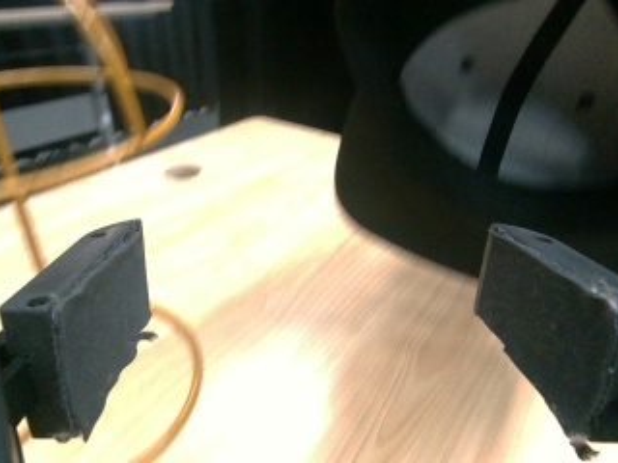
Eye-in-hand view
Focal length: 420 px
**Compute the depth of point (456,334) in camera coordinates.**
about 12.9 inches

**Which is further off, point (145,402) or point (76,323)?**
point (145,402)

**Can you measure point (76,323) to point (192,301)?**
about 11.3 inches

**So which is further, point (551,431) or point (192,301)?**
point (192,301)

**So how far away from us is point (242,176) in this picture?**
about 21.9 inches

